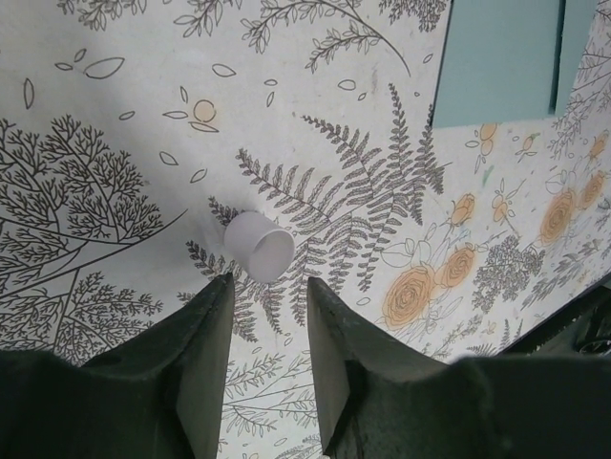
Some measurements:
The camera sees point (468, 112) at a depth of 8.1 in.
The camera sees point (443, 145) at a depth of 8.1 in.
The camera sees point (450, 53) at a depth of 7.2 in.
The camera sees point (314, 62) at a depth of 5.8 in.
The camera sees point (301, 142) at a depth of 6.2 in.
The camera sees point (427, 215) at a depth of 8.6 in.
